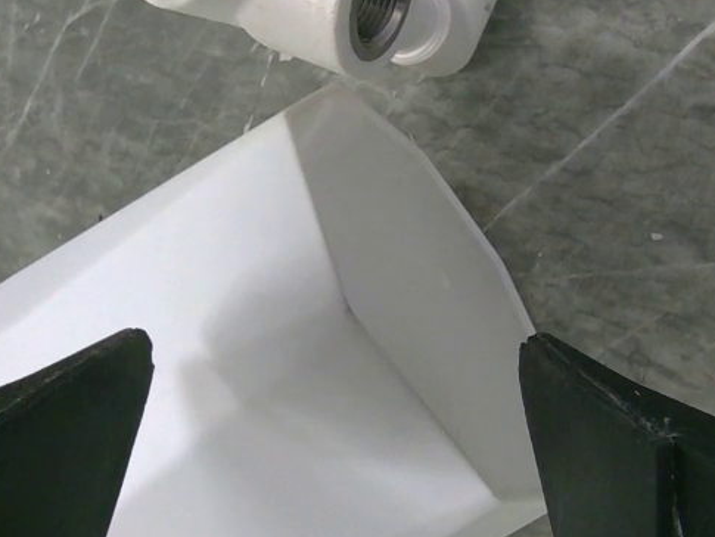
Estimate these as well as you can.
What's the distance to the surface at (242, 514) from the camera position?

around 169 millimetres

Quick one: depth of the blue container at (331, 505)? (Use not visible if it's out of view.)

not visible

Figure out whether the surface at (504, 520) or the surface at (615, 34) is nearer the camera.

the surface at (504, 520)

